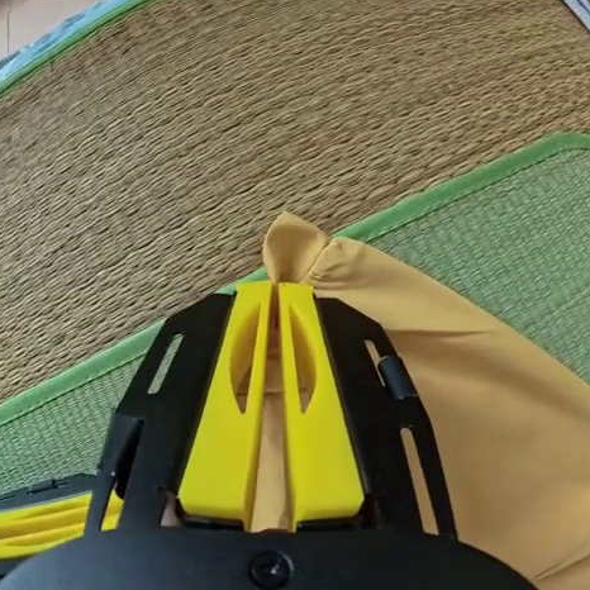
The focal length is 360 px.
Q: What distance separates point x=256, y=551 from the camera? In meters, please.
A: About 0.046 m
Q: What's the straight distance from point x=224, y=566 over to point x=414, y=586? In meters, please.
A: About 0.030 m
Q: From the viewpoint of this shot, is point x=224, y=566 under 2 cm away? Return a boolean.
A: False
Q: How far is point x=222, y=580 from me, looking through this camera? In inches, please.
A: About 1.6 in
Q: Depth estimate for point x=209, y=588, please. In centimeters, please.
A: About 4.1 cm
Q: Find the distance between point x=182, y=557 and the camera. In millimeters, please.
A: About 44 mm
